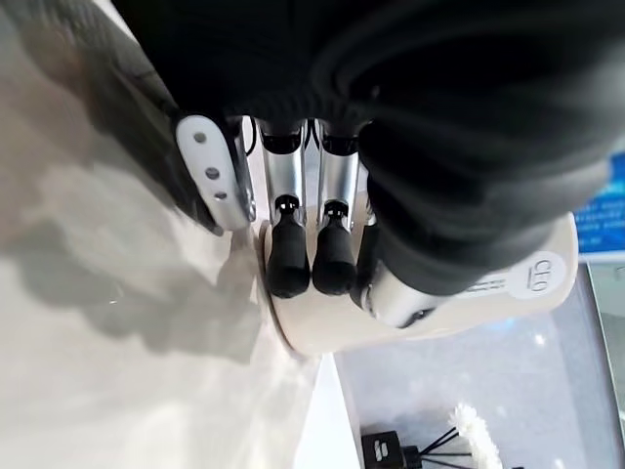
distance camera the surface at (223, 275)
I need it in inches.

That's 5.0 in.

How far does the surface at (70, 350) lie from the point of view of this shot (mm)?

62 mm from the camera.

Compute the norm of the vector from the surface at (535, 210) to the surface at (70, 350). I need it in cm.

About 9.5 cm apart.

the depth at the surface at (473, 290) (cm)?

Around 14.8 cm.

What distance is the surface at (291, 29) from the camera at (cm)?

The camera is 5.5 cm from the surface at (291, 29).

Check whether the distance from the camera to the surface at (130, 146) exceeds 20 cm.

no

